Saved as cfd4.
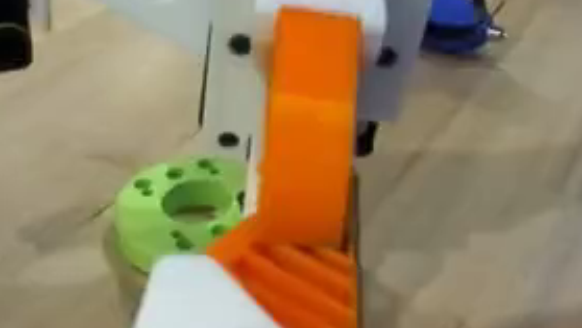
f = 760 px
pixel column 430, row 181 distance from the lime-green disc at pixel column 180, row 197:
15.3 centimetres
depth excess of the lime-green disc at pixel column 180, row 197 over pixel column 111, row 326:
6.0 centimetres
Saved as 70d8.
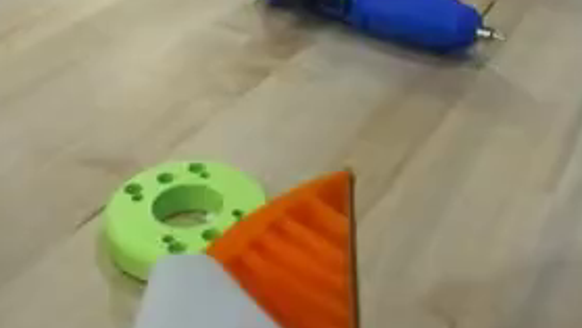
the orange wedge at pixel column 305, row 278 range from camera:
16.0 centimetres
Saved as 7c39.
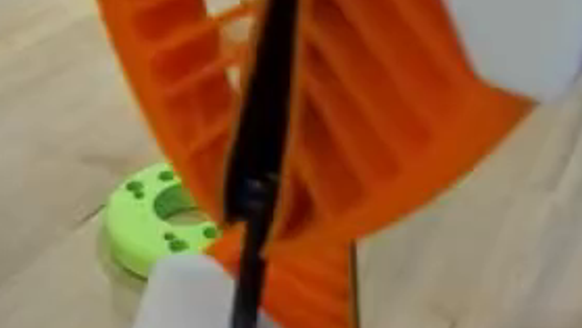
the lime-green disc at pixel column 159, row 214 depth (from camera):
42.8 centimetres
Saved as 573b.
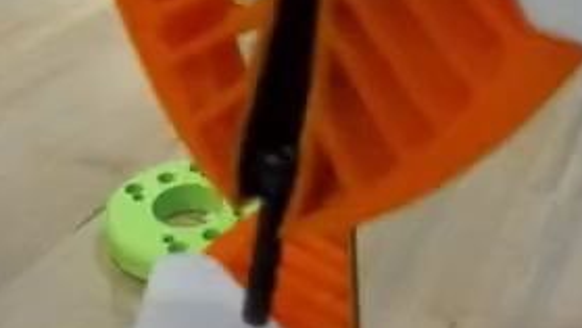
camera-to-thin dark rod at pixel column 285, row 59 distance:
13.2 centimetres
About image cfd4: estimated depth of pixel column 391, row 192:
45.8 centimetres
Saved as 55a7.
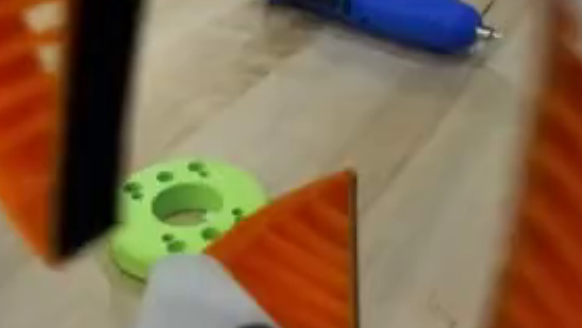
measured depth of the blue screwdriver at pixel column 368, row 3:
60.5 centimetres
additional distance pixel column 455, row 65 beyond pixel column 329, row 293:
42.5 centimetres
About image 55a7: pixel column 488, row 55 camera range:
60.2 centimetres
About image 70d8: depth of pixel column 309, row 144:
50.1 centimetres
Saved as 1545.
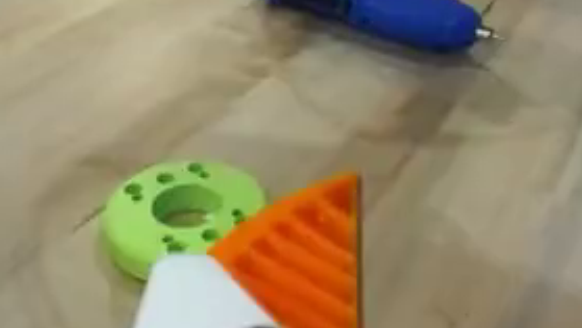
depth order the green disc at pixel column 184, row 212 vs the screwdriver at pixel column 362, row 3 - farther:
the screwdriver
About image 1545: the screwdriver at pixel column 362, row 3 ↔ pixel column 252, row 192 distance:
24.6 centimetres
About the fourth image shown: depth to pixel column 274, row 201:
14.3 centimetres
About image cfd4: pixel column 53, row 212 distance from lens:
44.4 centimetres
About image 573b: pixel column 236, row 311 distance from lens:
11.8 centimetres
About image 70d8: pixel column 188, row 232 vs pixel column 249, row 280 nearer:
pixel column 249, row 280
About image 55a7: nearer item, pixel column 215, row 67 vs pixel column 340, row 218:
pixel column 340, row 218
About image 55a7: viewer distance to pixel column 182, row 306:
14.1 centimetres
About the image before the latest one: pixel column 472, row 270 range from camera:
40.3 centimetres
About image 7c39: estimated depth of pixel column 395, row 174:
13.5 centimetres
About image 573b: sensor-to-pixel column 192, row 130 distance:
14.1 centimetres
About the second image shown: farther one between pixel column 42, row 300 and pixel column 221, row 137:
pixel column 221, row 137
